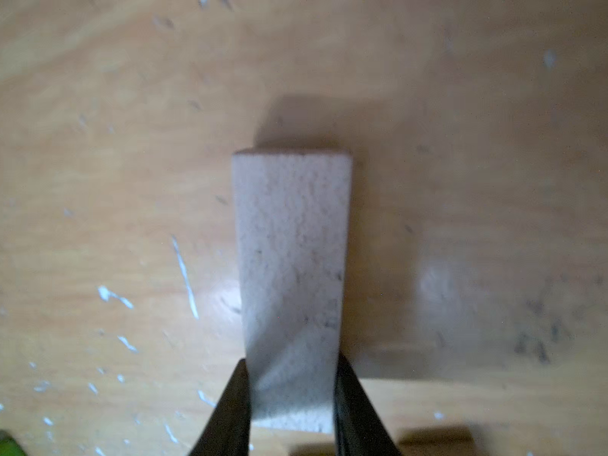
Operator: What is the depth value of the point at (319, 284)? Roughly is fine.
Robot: 3 in
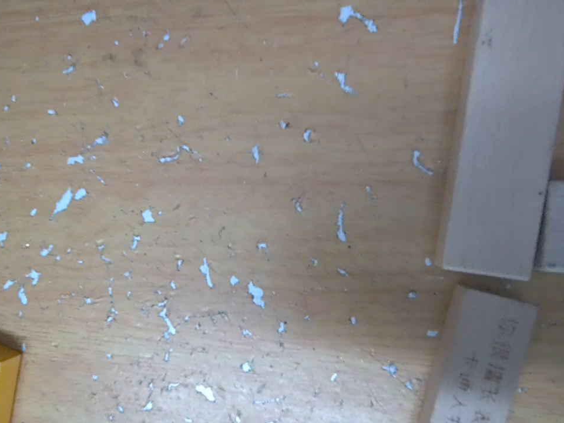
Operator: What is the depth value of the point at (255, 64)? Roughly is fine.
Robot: 7 in
